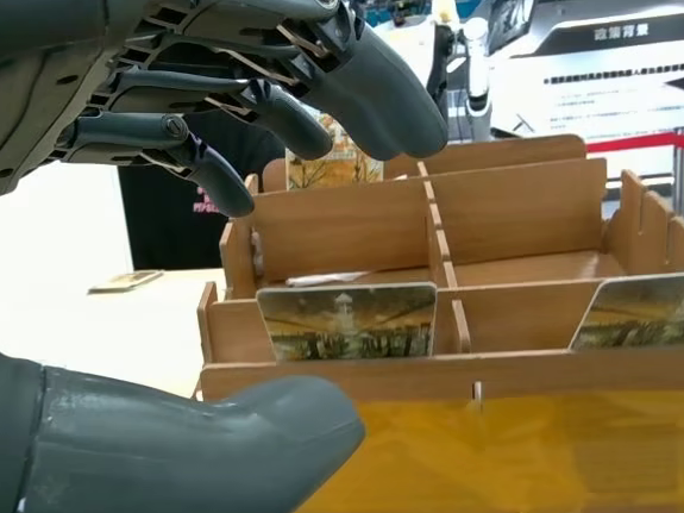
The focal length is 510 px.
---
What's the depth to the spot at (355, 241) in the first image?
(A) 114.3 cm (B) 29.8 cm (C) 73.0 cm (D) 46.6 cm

B

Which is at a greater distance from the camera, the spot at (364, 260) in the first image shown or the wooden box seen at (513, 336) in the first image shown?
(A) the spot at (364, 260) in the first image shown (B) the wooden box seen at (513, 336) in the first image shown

A

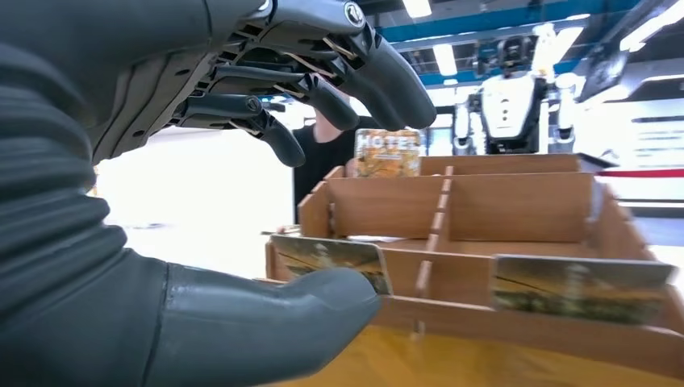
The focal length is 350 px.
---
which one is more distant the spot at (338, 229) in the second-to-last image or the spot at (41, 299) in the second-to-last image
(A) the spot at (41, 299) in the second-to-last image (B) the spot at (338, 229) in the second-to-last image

A

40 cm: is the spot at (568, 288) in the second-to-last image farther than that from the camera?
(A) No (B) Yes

A

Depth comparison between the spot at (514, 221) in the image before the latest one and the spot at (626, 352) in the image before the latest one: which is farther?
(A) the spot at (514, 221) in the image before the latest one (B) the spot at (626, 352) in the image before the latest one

A

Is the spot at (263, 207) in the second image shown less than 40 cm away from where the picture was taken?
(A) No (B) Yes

A

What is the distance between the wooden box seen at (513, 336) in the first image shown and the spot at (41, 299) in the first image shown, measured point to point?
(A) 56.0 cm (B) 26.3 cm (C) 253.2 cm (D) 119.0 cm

A

